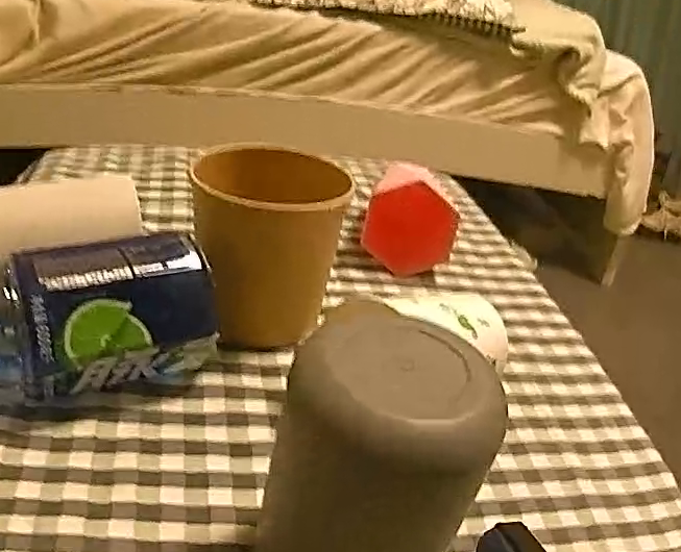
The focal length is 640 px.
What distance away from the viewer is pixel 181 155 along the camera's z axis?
57.0cm

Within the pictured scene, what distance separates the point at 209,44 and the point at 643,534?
3.947ft

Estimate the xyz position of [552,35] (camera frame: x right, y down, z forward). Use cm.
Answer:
(49.4, -54.0, 132.7)

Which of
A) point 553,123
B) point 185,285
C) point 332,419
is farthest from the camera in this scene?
point 553,123

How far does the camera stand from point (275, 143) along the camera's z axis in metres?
1.328

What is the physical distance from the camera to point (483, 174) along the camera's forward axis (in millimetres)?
1453

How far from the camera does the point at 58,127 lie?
1.210 metres

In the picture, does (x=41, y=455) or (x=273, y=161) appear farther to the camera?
(x=273, y=161)

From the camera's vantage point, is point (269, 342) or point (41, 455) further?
point (269, 342)

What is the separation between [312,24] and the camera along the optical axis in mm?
1259

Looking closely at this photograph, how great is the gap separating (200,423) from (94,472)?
0.186ft

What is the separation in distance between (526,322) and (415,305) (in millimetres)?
163

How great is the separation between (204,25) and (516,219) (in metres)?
1.026

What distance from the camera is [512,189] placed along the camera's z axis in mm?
2028

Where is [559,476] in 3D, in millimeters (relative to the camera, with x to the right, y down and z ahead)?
(113, 96, 299)

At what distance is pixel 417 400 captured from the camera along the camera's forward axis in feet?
0.564

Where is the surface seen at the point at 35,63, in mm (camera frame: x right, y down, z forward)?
(-603, -458, 1168)

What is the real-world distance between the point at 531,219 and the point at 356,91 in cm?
75.6

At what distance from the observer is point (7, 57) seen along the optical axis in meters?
1.152

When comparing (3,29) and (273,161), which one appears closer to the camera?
(273,161)

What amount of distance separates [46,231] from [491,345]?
22.7cm

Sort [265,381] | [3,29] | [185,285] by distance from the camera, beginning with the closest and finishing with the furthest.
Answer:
[185,285] < [265,381] < [3,29]

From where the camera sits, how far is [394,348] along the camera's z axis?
0.621 ft
